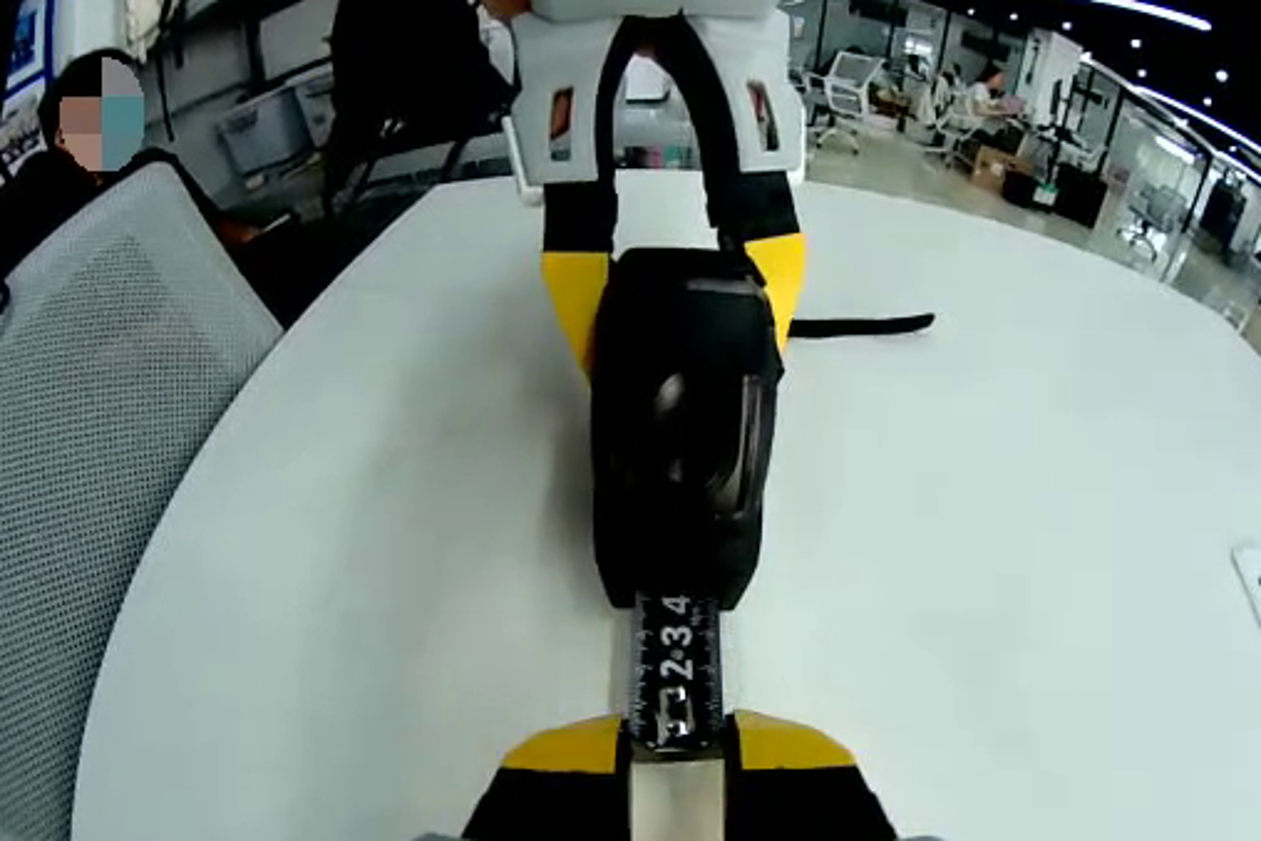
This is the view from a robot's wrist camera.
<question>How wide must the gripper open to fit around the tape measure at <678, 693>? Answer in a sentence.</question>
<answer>My estimate is 2.2 centimetres.</answer>
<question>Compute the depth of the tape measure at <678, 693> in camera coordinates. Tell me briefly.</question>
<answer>12.0 centimetres.</answer>
